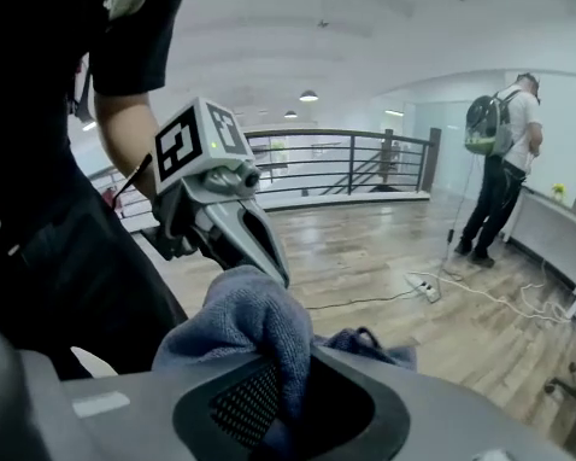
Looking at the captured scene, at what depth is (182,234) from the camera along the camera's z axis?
182 mm

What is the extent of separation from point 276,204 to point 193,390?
2.63 meters

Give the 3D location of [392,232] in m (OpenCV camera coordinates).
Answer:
(1.086, -0.007, 1.749)

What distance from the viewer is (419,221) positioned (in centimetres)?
196.9

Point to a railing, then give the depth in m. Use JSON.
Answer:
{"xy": [323, 151], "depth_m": 2.633}

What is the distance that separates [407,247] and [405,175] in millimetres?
2031

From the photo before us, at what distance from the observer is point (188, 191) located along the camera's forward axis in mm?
147

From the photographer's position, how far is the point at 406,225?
188.5cm

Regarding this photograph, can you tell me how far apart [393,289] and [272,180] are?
219.7 centimetres

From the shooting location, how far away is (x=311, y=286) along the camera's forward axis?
1.13 m

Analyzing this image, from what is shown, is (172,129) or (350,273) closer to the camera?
(172,129)

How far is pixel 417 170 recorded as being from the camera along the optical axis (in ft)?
9.17

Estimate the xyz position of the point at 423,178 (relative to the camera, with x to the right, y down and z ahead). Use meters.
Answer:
(2.406, -1.029, 2.816)

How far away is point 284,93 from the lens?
2.76m

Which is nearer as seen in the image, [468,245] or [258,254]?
[258,254]

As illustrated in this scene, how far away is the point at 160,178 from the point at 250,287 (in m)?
0.14

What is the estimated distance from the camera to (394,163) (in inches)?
109.21

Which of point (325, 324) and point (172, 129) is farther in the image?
point (325, 324)

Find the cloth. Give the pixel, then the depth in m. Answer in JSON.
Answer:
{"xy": [248, 321], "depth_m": 0.089}
